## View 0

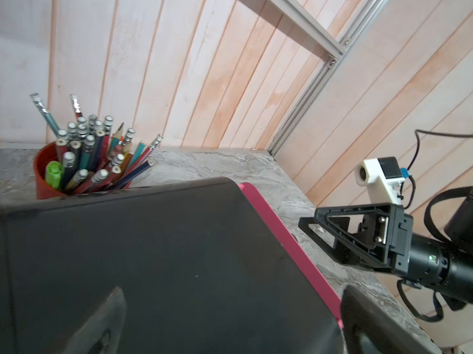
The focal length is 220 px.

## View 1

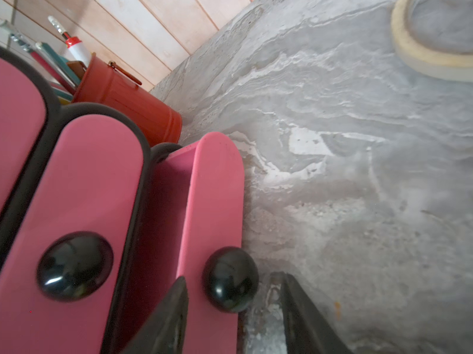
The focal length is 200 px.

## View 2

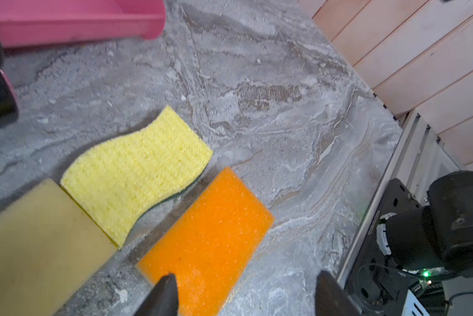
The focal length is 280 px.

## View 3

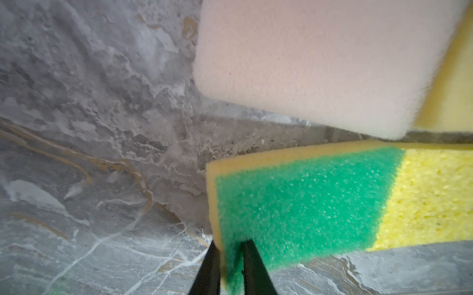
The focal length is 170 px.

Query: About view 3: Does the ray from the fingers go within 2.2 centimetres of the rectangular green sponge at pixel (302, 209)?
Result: No
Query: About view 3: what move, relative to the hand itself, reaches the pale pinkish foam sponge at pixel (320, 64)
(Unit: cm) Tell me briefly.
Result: It's 3.9 centimetres right, 8.7 centimetres up and 2.0 centimetres forward.
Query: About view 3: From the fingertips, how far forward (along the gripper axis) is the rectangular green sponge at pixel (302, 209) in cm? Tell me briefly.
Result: Around 1.0 centimetres forward.
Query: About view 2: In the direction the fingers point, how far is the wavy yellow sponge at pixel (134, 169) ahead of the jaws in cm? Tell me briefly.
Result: 12.6 centimetres ahead.
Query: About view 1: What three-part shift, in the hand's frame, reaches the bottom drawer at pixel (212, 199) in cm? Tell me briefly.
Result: Shift 1.7 centimetres left, 1.6 centimetres up and 4.7 centimetres forward.
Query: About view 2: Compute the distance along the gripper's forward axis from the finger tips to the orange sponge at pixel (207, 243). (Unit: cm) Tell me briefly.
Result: It's 10.4 centimetres.
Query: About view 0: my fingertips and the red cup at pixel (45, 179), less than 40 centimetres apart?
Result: Yes
